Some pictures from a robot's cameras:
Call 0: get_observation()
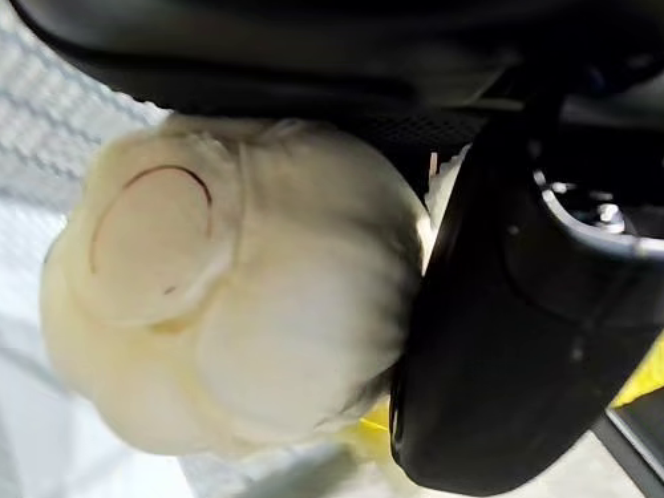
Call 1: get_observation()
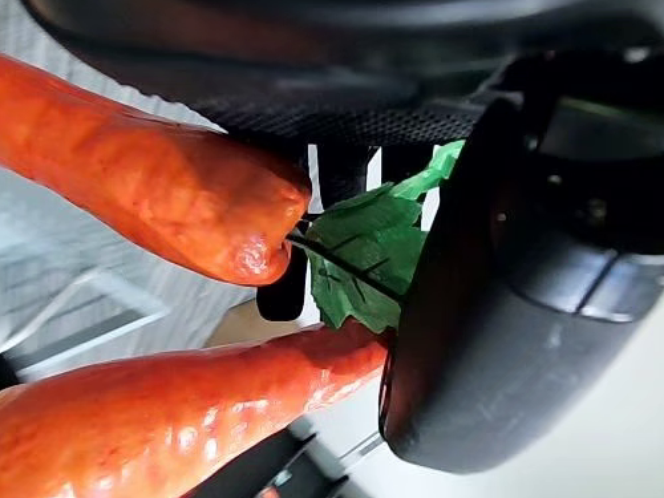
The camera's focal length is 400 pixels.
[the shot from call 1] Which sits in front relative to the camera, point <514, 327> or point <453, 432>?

point <514, 327>

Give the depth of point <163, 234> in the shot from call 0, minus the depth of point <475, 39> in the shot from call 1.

2.7 centimetres

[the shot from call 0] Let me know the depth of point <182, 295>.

7.5 centimetres

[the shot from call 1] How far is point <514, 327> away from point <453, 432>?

3.5 centimetres

